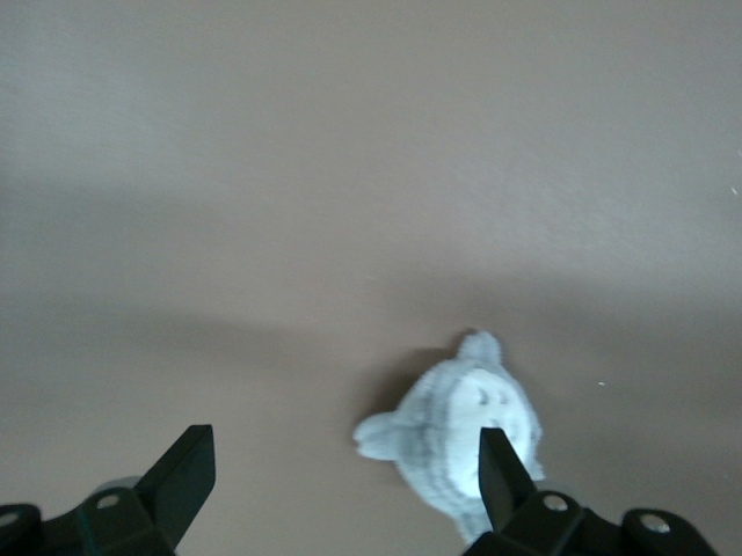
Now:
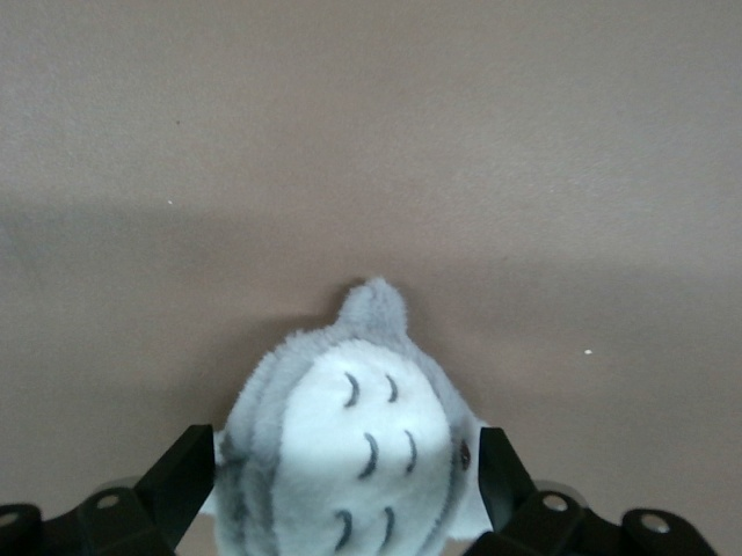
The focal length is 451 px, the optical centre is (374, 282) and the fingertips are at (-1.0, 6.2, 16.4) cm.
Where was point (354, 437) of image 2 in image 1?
[485, 419]
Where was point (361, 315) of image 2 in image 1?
[478, 353]
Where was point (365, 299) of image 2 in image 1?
[479, 344]
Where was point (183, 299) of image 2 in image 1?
[372, 333]
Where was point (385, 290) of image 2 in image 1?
[489, 339]
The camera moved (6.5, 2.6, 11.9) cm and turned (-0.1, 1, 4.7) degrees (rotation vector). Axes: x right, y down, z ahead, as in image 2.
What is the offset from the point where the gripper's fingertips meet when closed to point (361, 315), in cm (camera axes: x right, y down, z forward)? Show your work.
Same point in image 1: (478, 353)
Lens distortion: small
With the camera's turn undone = (478, 353) rotated by (0.1, -1, -4.7) degrees = (475, 344)
Shift in x = 475 - 361 = 114 px
Pixels from centre = 475 - 374 = 101 px
Depth = (focal length * move right - pixels from centre * move ahead) / shift = (451 * 6.5 - 101 * 11.9) / 114 = (2931.5 - 1201.9) / 114 = 1729.6 / 114 = 15.2 cm
Right of the camera = (x - centre x) * depth / focal length = (361 - 374) * 15.2 / 451 = -0.4 cm
Down from the camera = (y - centre y) * depth / focal length = (315 - 282) * 15.2 / 451 = 1.1 cm
Offset = (right, down, depth) - fingertips = (-0.4, 1.1, 15.2) - (-1.0, 6.2, 16.4) = (0.6, -5.1, -1.2) cm
Between the fingers? no
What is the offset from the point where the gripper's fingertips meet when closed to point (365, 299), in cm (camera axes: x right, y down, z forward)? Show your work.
Same point in image 1: (479, 344)
Lens distortion: small
With the camera's turn undone = (479, 344) rotated by (0.1, -1, -4.7) degrees = (475, 335)
Shift in x = 475 - 365 = 110 px
Pixels from centre = 475 - 374 = 101 px
Depth = (focal length * move right - pixels from centre * move ahead) / shift = (451 * 6.5 - 101 * 11.9) / 110 = (2931.5 - 1201.9) / 110 = 1729.6 / 110 = 15.7 cm
Right of the camera = (x - centre x) * depth / focal length = (365 - 374) * 15.7 / 451 = -0.3 cm
Down from the camera = (y - centre y) * depth / focal length = (299 - 282) * 15.7 / 451 = 0.6 cm
Offset = (right, down, depth) - fingertips = (-0.3, 0.6, 15.7) - (-1.0, 6.2, 16.4) = (0.7, -5.6, -0.7) cm
Between the fingers? no
